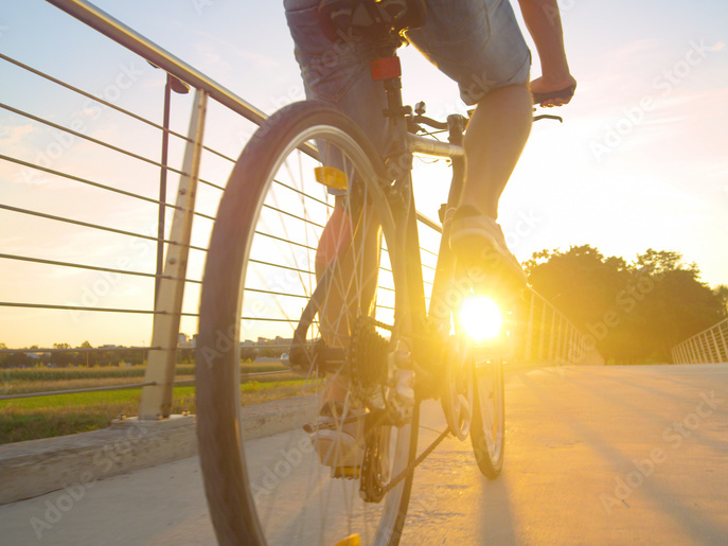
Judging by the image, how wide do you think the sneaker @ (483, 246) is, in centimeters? 10.1 centimeters
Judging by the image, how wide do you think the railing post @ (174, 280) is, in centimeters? 6.8 centimeters
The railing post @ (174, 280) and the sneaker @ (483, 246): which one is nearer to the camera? the sneaker
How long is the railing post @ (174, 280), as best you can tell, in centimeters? 100.6 centimeters
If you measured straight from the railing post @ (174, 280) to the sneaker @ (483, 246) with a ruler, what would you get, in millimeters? 1141 millimeters
